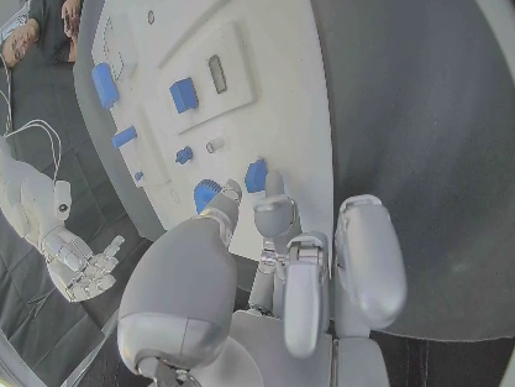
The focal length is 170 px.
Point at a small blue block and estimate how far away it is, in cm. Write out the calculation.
Position in the image: (184, 92)
Endpoints: (179, 81), (188, 107)
Apparent size = sqrt((188 - 179)**2 + (107 - 81)**2) = 28 px
True size ~ 2.1 cm
Depth = focal length * true size / apparent size = 170 * 2.1 / 28 = 12.8 cm
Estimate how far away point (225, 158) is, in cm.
16.7
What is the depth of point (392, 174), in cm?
9.2
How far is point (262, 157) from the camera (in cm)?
14.2
